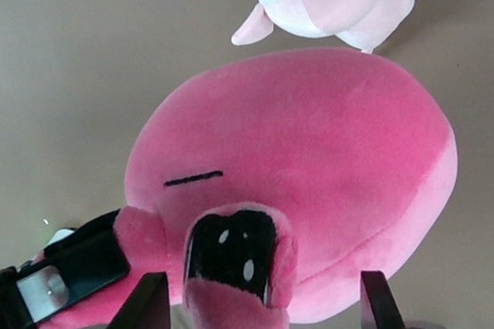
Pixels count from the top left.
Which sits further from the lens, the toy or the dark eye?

The toy is farther.

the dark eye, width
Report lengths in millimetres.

I'd say 31 millimeters.

